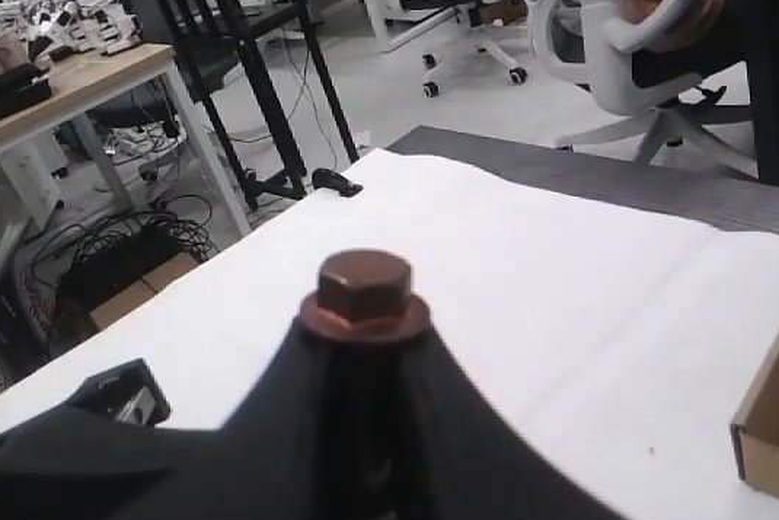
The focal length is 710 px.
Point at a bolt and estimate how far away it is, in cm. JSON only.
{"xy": [366, 286], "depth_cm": 11.0}
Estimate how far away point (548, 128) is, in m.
2.425
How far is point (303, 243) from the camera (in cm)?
71.0
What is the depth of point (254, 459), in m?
0.075
